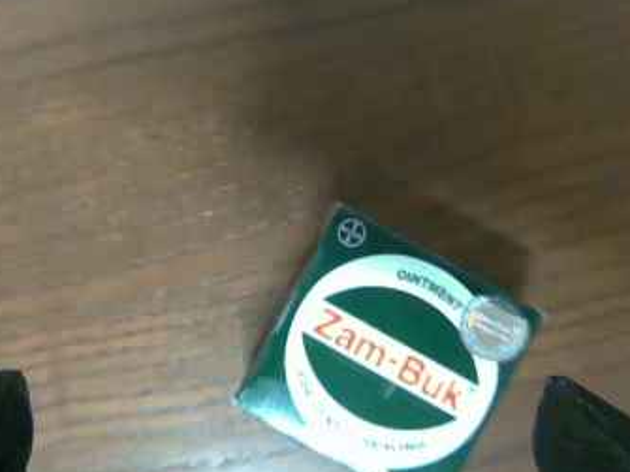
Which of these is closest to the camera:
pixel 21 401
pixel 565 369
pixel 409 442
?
pixel 21 401

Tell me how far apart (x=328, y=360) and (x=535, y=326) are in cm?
5.6

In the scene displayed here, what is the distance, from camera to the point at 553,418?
0.309 ft

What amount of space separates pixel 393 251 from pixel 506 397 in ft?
0.20

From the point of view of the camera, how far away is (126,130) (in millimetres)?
198

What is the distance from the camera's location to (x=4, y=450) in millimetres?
87

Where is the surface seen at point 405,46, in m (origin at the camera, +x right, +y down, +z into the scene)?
(0.029, -0.061, 0.194)

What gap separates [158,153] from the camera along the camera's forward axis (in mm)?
198

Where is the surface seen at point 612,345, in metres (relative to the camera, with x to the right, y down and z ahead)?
(0.089, 0.032, 0.189)

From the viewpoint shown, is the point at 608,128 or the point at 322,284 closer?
the point at 322,284

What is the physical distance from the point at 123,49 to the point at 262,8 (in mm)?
49

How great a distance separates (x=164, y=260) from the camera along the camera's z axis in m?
0.20

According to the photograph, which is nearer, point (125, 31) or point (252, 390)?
point (252, 390)

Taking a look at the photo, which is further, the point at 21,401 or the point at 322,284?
the point at 322,284

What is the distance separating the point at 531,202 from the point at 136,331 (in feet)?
0.43

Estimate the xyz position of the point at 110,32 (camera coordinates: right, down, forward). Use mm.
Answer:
(-69, -69, 199)

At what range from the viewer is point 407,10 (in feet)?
0.64

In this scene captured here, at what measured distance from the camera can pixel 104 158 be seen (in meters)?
0.20

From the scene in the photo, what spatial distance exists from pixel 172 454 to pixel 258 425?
0.097ft

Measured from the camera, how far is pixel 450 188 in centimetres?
19.2

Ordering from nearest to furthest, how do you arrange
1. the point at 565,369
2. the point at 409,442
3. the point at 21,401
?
the point at 21,401, the point at 409,442, the point at 565,369

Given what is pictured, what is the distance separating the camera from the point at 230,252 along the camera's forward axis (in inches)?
7.71

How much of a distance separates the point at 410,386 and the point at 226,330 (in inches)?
2.44
